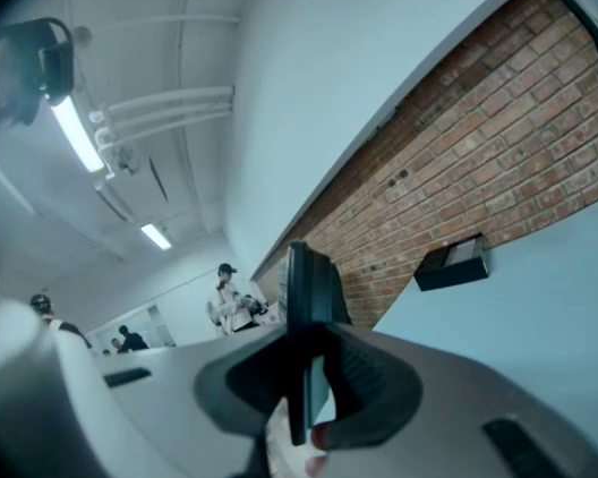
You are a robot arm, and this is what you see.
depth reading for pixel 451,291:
40.2 centimetres
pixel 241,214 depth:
224.8 centimetres
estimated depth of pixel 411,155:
55.3 centimetres
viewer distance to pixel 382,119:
53.6 centimetres
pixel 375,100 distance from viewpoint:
45.7 centimetres
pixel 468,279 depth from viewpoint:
36.7 centimetres
